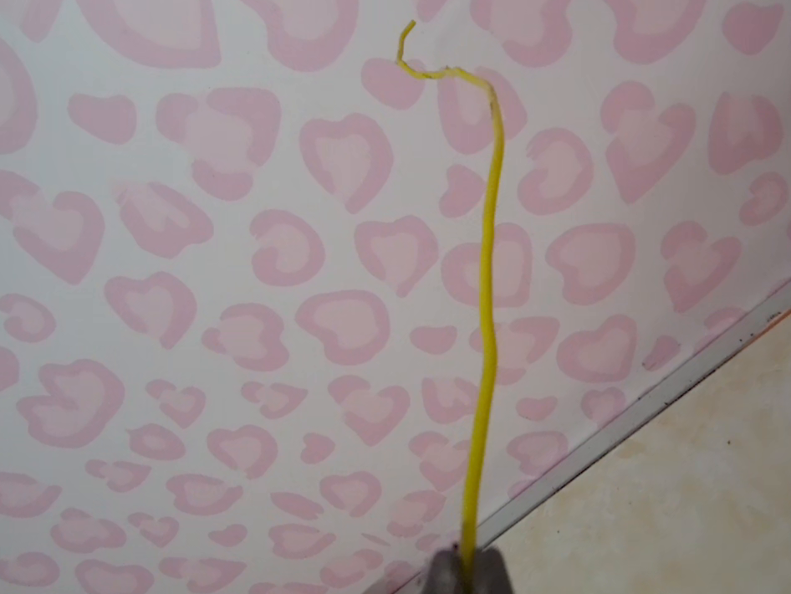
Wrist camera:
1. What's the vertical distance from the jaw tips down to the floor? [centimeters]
33.4 centimeters.
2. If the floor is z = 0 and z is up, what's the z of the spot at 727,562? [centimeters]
0.0 centimeters.
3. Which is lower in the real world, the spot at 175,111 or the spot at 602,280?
The spot at 602,280.
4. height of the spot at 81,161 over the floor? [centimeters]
44.0 centimeters.
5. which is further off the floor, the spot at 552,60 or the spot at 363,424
The spot at 552,60.
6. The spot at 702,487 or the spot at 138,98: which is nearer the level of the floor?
The spot at 702,487.
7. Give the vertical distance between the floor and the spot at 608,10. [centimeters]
25.3 centimeters.
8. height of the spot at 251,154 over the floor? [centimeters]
36.4 centimeters.
